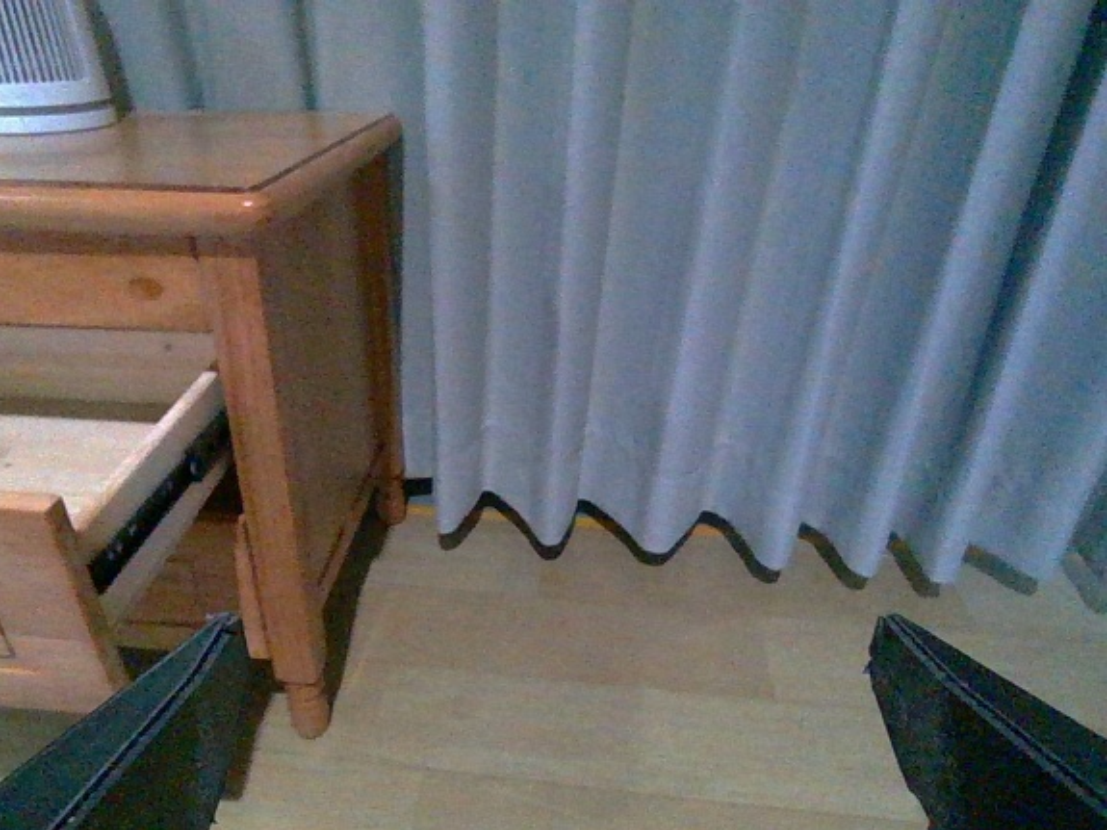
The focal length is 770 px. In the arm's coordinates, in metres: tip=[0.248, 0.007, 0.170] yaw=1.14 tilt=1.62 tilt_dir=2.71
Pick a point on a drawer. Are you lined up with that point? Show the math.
Drawer: pixel (14, 567)
Going straight down, the gripper lands: below the picture
Gap right in the picture ≈ -0.242 m
Gap up in the picture ≈ 0.222 m
Picture right, in the arm's axes = (cos(yaw), sin(yaw)) = (cos(1.14), sin(1.14)) = (0.418, 0.909)
Picture up, in the arm's axes = (-sin(yaw), cos(yaw)) = (-0.909, 0.418)
Move = gap right × picture right + gap up × picture up = -0.242 × (0.418, 0.909) + 0.222 × (-0.909, 0.418) = (-0.303, -0.127) m
New position = tip + move = (0.248, 0.007) + (-0.303, -0.127) = (-0.055, -0.120) m
Length of the move = √((-0.303)² + (-0.127)²) = 0.329 m
Lined up (within 0.02 m)? 0.329 ≥ 0.02, so no
